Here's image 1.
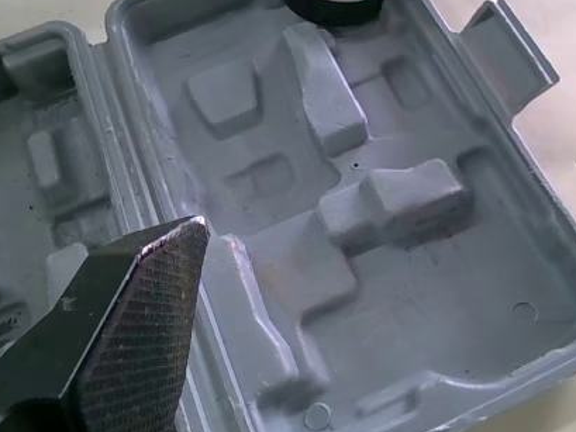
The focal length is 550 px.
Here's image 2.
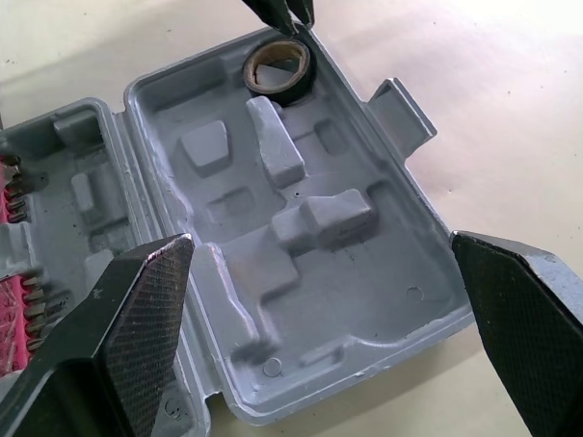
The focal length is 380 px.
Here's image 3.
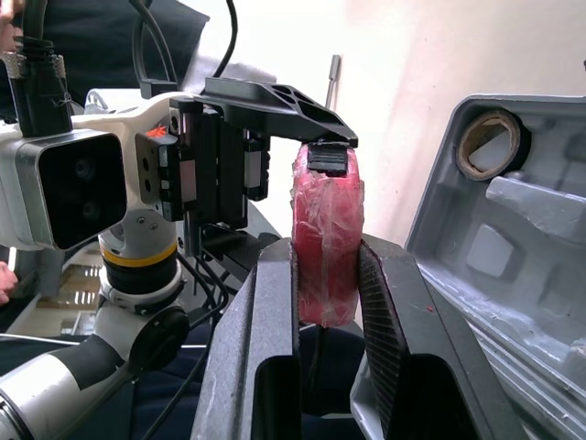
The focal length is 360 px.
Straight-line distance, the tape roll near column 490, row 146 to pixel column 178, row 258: 25.3 centimetres.
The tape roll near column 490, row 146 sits 21.2 centimetres from the camera.
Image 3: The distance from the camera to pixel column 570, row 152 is 17.2 centimetres.
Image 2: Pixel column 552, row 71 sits 22.7 centimetres from the camera.
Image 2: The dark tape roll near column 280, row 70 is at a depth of 22.8 centimetres.
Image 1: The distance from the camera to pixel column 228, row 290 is 18.4 centimetres.
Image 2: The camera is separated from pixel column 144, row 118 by 22.1 centimetres.
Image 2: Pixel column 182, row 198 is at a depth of 20.4 centimetres.
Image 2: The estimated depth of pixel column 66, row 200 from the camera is 20.9 centimetres.
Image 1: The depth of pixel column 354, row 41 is 21.7 centimetres.
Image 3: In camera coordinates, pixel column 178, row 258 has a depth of 31.5 centimetres.
